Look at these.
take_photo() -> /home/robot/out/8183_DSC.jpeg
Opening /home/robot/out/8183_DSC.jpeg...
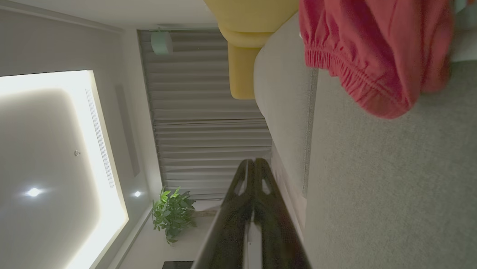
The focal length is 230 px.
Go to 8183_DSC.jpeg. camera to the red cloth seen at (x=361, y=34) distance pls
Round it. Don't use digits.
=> Twelve centimetres
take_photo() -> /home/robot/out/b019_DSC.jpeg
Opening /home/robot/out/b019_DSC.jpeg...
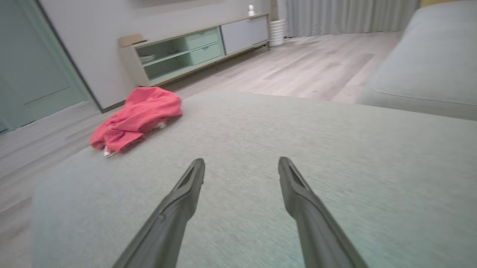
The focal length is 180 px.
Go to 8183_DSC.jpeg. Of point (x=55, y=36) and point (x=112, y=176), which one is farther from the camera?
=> Point (x=112, y=176)
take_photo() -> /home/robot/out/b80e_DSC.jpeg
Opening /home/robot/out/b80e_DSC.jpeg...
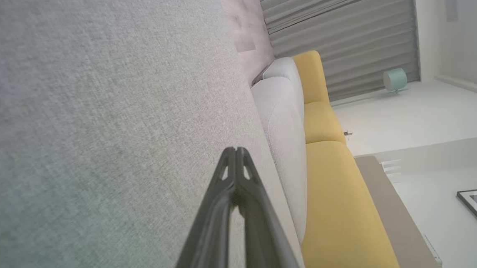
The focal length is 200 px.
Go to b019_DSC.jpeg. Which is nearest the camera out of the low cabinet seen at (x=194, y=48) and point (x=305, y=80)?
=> Point (x=305, y=80)
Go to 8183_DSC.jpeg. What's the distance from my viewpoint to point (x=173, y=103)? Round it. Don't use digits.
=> Three hundred eighty-one centimetres
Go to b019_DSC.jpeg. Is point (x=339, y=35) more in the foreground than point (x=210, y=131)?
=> Nope
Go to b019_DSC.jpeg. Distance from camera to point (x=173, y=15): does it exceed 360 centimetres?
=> Nope
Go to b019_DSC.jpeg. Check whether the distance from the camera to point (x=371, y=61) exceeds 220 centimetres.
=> Nope
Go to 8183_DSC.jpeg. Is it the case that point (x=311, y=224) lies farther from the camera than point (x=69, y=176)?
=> Nope
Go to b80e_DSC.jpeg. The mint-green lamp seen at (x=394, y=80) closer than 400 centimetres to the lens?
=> Yep
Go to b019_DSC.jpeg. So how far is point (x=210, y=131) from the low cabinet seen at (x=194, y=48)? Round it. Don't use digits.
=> One hundred ninety-six centimetres
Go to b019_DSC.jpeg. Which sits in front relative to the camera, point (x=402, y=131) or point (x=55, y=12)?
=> Point (x=402, y=131)
